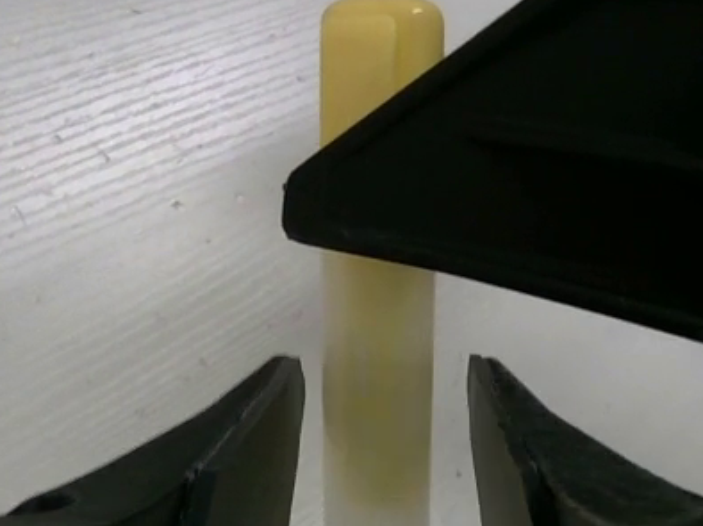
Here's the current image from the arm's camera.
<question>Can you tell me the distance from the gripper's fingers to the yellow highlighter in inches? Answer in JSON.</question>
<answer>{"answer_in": 2.6}</answer>
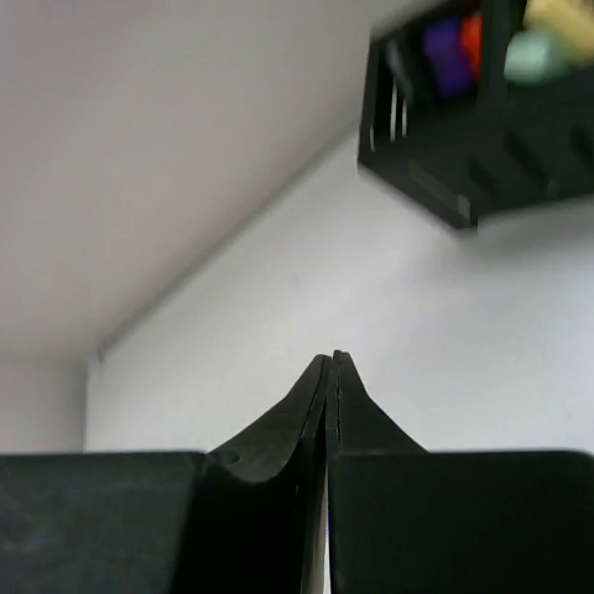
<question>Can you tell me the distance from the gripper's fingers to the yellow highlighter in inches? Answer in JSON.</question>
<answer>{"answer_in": 8.6}</answer>
